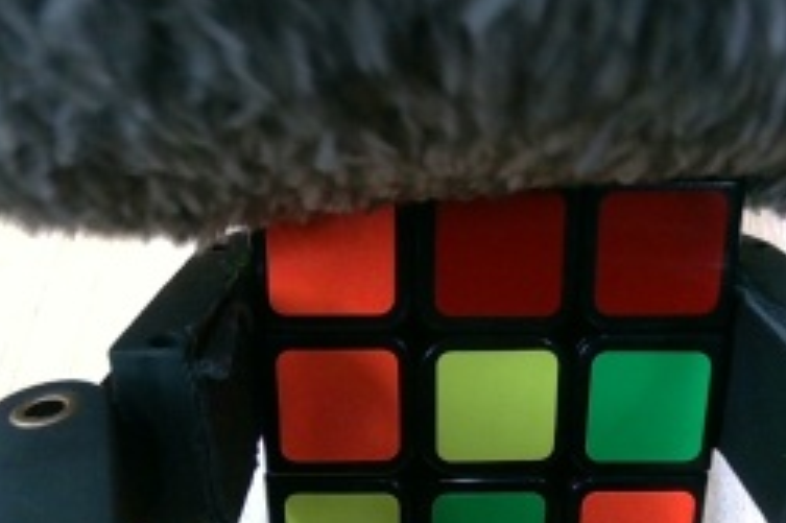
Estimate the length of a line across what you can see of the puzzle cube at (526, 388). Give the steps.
Real size ≈ 6.0 cm
Edges: (261, 388), (721, 388)
Apparent size = 721 - 261 = 460 px
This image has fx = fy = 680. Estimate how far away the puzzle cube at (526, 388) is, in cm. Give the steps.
Distance = focal length × real size / apparent size = 680 × 6.0 / 460 = 8.9 cm
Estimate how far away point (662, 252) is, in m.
0.083
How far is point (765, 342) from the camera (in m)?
0.081
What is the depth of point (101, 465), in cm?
6.2
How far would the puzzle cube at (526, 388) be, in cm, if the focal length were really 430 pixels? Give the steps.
Distance = focal length × real size / apparent size = 430 × 6.0 / 460 = 5.6 cm
